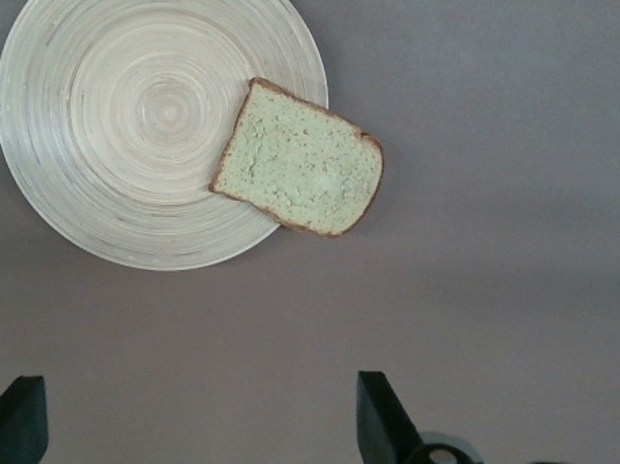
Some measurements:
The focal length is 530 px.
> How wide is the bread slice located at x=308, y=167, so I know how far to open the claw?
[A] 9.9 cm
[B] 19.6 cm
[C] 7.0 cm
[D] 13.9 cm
[D] 13.9 cm
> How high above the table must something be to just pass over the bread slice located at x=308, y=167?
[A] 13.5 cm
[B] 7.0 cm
[B] 7.0 cm
